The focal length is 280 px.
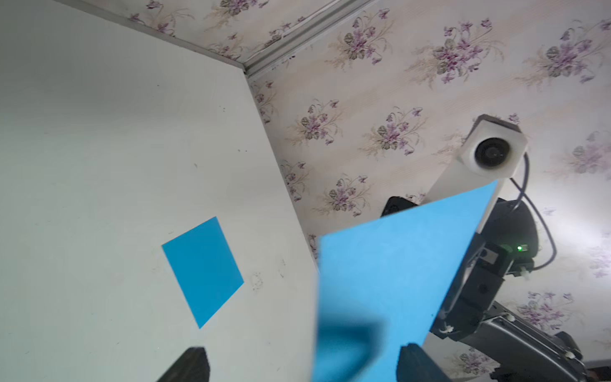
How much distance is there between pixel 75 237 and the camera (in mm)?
284

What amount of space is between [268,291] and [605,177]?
0.803 m

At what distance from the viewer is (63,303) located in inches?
10.13

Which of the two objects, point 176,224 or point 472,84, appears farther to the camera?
point 472,84

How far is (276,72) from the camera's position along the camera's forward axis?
0.813 metres

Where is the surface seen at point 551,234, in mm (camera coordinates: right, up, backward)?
(619, -102, -699)

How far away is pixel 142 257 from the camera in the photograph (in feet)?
1.112

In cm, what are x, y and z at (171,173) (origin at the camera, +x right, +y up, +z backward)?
(-20.0, 2.4, -42.1)

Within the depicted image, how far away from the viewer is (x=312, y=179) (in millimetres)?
843

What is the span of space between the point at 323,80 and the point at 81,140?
59.9 cm

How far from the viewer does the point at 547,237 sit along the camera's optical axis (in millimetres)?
704

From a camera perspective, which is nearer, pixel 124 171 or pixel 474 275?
pixel 474 275

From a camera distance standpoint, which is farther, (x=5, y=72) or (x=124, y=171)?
(x=124, y=171)

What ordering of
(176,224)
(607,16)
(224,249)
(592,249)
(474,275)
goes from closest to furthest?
(474,275) → (176,224) → (224,249) → (607,16) → (592,249)

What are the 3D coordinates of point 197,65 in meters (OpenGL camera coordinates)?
(-0.215, 0.233, -0.565)

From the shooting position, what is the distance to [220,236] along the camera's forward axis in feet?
1.543

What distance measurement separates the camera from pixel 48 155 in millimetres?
285

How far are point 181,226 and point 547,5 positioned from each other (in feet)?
2.784

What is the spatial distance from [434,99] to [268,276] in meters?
0.570

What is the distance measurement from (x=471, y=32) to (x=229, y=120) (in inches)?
23.30

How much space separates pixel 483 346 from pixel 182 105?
552 mm

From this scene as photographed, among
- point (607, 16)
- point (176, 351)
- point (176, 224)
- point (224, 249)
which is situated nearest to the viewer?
point (176, 351)

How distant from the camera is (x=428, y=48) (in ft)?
2.274
